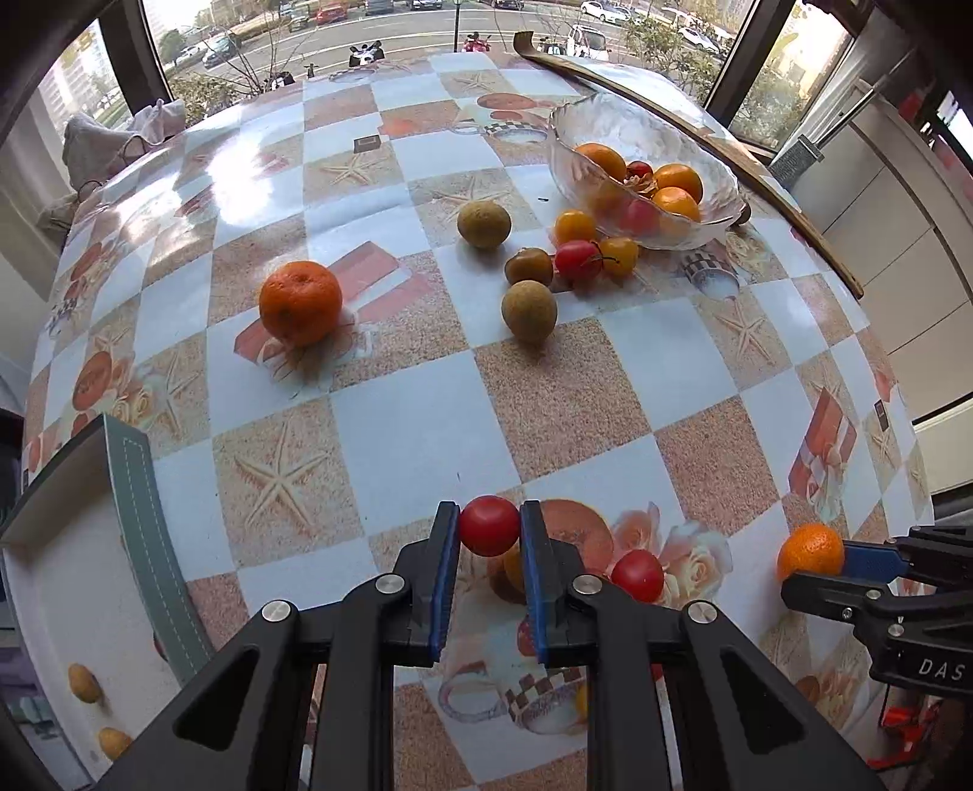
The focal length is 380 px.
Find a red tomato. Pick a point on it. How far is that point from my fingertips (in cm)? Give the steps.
Where the fingertips would meet: pixel (489, 513), depth ≈ 13.1 cm
Red tomato: pixel (488, 520), depth ≈ 11.1 cm
Ahead = object depth − fingertip depth = 11.1 − 13.1 = -2.0 cm
Right of the fingertips ≈ -0.1 cm
Down from the fingertips ≈ -0.3 cm
Straight-line distance = √(ahead² + right² + down²) = √((-2.0)² + (-0.1)² + (-0.3)²) = 2.0 cm
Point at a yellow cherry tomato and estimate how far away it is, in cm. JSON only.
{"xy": [572, 223], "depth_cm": 17.4}
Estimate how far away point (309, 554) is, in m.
0.132
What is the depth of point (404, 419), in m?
0.153
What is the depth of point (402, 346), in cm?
16.3
